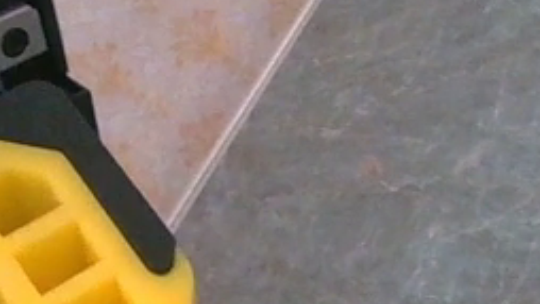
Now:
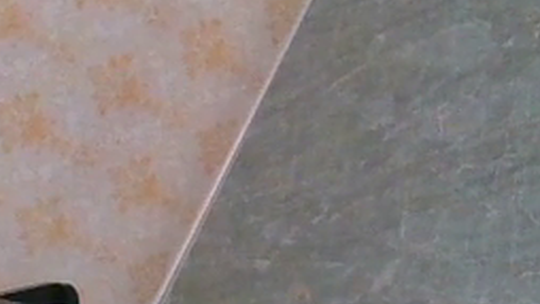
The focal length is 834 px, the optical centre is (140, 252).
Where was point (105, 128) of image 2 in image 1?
out of view
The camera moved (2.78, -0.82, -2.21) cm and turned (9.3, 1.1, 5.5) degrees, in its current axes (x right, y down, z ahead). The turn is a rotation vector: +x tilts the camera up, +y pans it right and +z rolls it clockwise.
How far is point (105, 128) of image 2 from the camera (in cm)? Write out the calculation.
In image 1: out of view, so can't triangulate
Depth by eye ~ 76.0 cm
